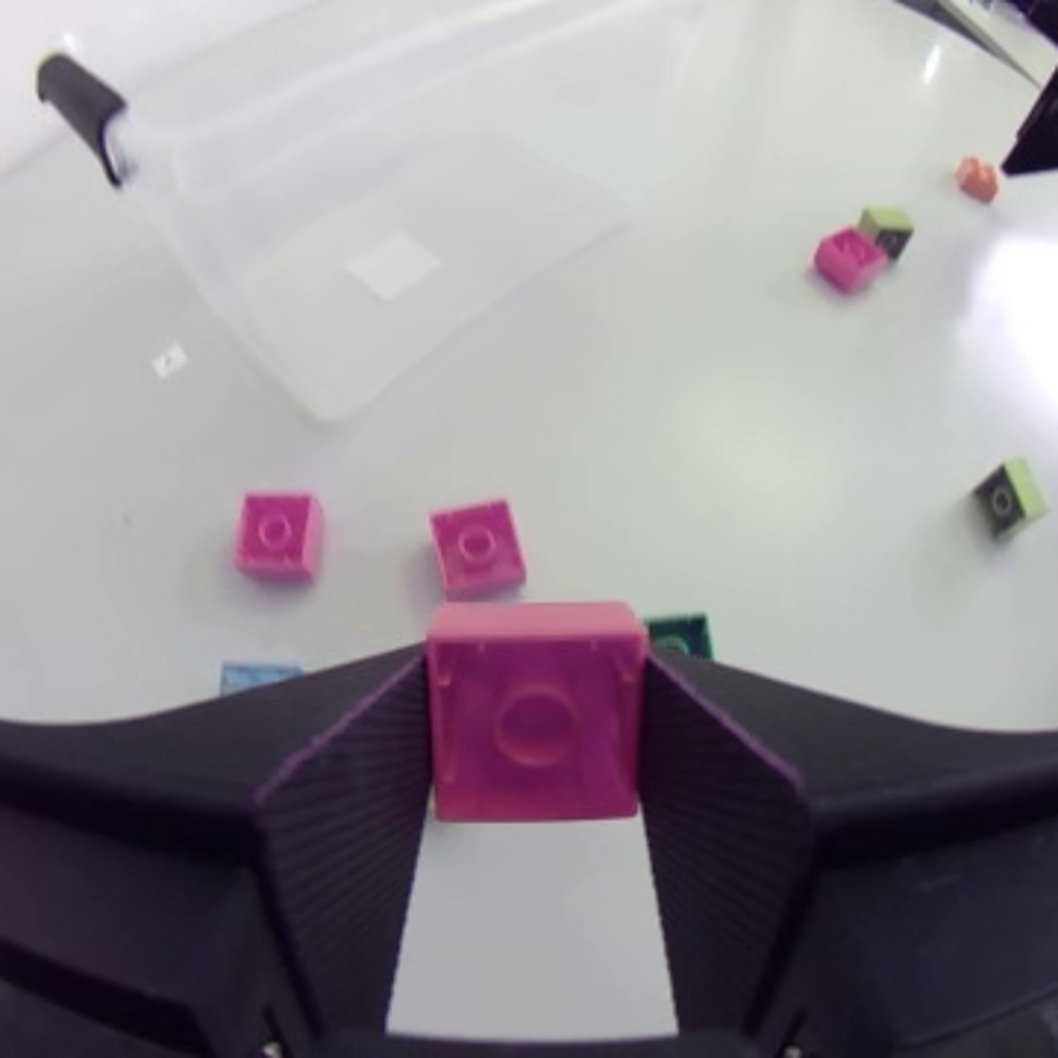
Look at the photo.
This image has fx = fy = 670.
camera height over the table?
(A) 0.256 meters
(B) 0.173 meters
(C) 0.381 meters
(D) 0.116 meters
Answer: A
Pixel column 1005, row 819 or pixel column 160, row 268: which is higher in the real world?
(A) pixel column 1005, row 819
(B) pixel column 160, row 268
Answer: A
